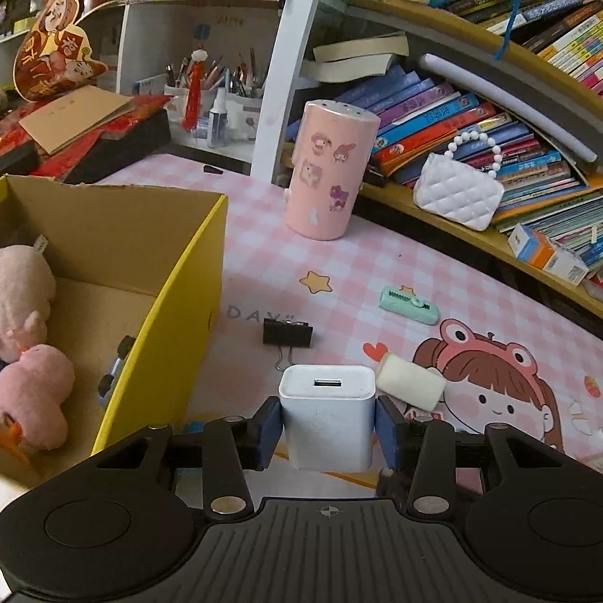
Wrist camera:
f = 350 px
> When the yellow cardboard box @ [167, 302] is dragged toward the photo's centre, which side of it trails, left or right?
left
> Pushing the yellow cardboard box @ [167, 302] rightward: does that bring it nearer the image centre?
yes
